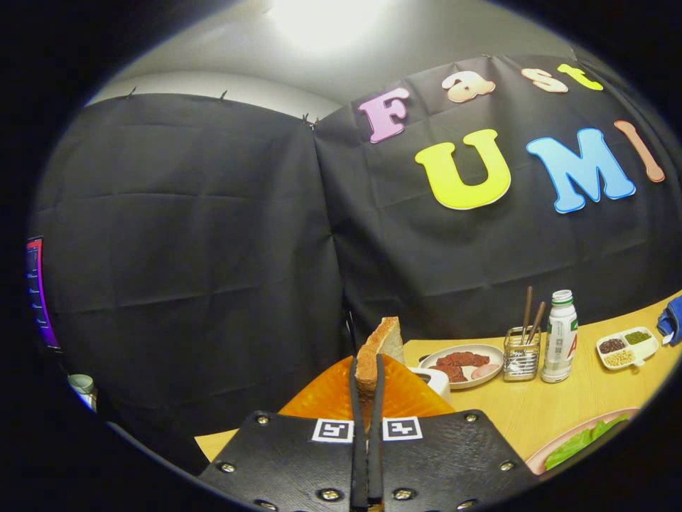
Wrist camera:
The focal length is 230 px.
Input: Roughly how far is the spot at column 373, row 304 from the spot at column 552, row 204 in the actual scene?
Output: 0.735m
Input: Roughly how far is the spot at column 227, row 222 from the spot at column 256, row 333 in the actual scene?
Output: 0.399m
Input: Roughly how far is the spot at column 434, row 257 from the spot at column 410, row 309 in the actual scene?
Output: 0.222m
